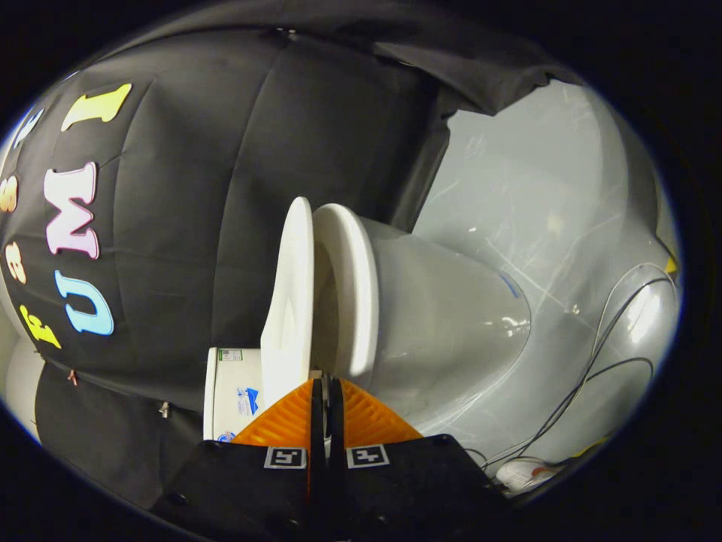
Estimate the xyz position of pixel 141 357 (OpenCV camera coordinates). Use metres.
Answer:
(-0.926, 0.428, 0.678)

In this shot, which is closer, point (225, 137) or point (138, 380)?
point (225, 137)

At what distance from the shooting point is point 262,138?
521 mm

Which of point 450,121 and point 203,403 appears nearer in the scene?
point 450,121

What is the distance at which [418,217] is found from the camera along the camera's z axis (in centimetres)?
78.9

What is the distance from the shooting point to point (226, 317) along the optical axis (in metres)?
0.74

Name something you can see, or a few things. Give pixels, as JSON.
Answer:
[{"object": "seat ring", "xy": [356, 286]}, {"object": "white ceramic toilet", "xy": [440, 315]}, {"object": "white plastic toilet lid", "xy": [290, 301]}]

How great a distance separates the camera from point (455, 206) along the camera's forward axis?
647 millimetres

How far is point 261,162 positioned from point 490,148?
62.6 cm

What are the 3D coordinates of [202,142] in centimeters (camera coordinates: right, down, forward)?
(-39.4, -39.8, 46.1)

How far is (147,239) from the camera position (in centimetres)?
52.1

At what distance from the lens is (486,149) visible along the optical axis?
54.4cm

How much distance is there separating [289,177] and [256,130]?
0.595 feet

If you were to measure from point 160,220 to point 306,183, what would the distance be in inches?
17.45

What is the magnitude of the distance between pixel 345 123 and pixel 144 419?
1.75m

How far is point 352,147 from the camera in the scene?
0.62m

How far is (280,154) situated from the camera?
1.843 ft

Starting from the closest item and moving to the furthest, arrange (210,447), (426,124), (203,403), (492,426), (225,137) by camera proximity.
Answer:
(210,447) → (492,426) → (225,137) → (426,124) → (203,403)
